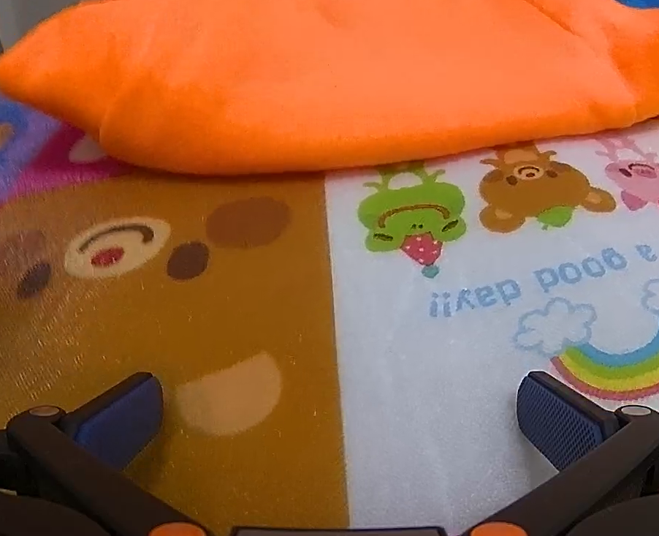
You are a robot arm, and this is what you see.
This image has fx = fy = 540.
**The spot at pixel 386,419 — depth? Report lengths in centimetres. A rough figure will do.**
15 centimeters

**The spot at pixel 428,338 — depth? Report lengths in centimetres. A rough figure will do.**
17 centimeters

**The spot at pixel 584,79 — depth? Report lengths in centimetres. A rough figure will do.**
22 centimeters

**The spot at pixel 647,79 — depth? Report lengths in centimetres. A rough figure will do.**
22 centimeters

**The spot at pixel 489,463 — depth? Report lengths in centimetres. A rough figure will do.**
13 centimeters

